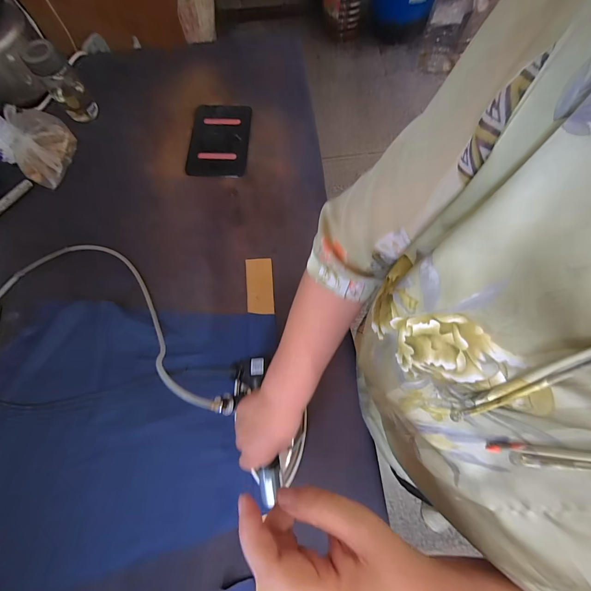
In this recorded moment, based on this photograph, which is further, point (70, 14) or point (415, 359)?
point (70, 14)

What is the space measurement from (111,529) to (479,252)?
65.4cm

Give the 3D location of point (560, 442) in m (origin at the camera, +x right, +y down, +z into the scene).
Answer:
(0.154, 0.086, 0.177)

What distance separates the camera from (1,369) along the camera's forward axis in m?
0.58

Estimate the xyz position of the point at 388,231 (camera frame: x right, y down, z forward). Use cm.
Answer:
(9.0, -6.2, 29.3)

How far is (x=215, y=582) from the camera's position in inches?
18.42

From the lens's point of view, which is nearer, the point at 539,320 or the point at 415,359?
the point at 539,320

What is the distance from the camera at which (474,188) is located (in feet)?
0.62

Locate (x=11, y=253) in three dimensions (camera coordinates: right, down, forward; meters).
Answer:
(-0.675, -0.100, 0.725)

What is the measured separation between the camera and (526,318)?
181 millimetres

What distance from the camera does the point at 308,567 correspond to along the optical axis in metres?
0.19

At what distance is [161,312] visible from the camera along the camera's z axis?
2.044ft

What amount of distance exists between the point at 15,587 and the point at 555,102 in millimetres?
833

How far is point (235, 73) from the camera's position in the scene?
3.177 ft

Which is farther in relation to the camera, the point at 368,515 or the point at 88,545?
the point at 88,545

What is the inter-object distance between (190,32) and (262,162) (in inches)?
55.52

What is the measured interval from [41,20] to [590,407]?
174.1 cm

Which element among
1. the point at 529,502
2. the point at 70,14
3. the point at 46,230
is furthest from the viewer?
the point at 70,14

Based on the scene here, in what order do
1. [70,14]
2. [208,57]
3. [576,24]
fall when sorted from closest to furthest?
1. [576,24]
2. [208,57]
3. [70,14]

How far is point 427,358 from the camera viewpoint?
0.23 metres

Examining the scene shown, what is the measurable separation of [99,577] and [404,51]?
106.47 inches

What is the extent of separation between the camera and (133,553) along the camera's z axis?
0.48 metres

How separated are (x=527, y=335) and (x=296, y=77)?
3.655ft
